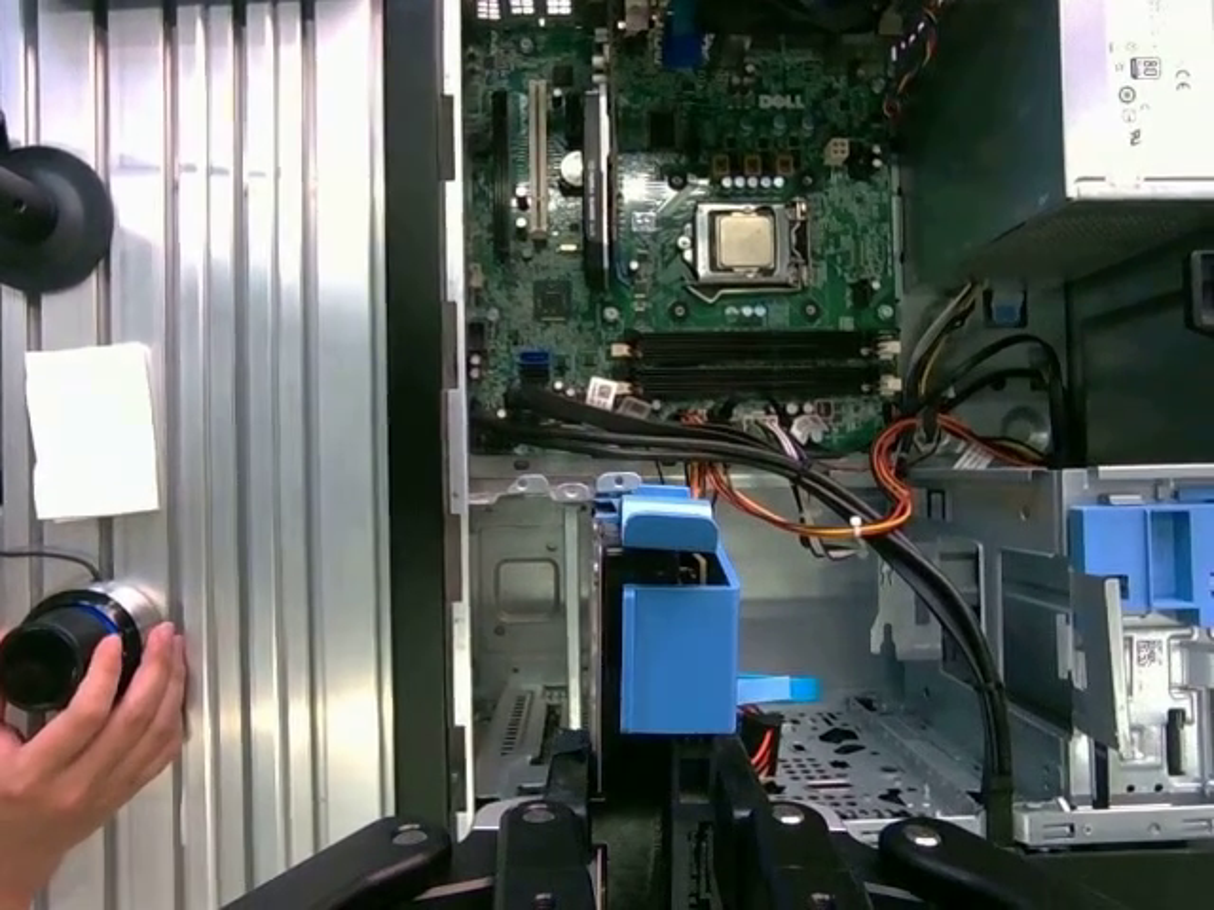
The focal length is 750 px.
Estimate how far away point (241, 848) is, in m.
0.43
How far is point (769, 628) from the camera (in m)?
0.44
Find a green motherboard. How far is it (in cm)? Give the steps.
Position in the image: (689, 209)
Edge pixels: (677, 407), (683, 64)
Apparent size = sqrt((683 - 677)^2 + (407 - 64)^2) = 343 px
Physical size: about 19.8 cm
Distance = focal length * physical size / apparent size = 750 * 19.8 / 343 = 43.3 cm
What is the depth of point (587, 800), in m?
0.12
